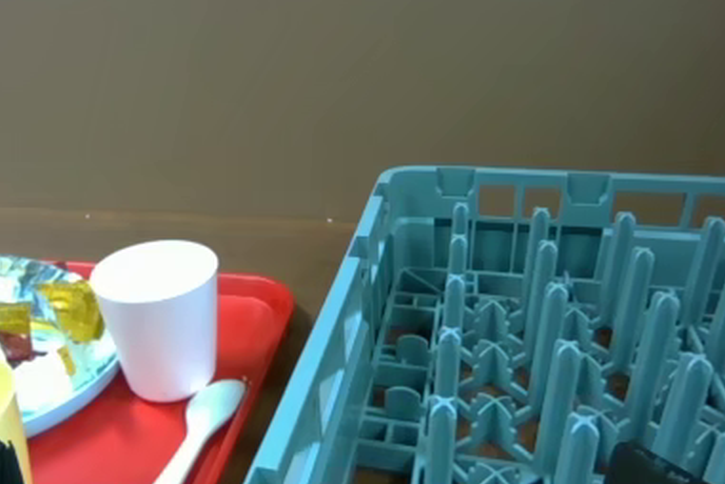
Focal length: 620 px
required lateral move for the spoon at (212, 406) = left
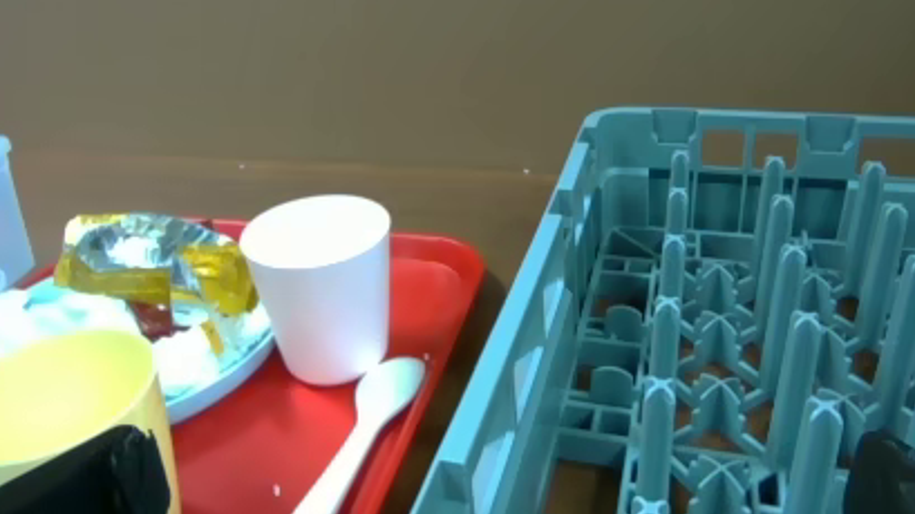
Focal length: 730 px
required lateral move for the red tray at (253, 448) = left
